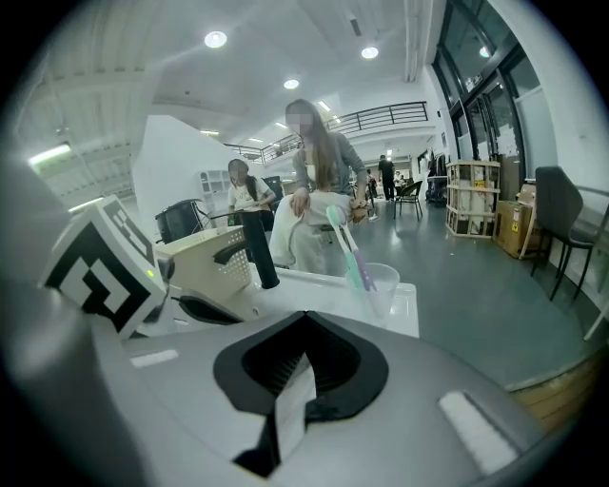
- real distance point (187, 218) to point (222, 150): 2.82 metres.
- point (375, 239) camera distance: 1.83 metres.
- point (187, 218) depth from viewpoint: 2.01 metres.
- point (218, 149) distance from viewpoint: 3.39 metres.
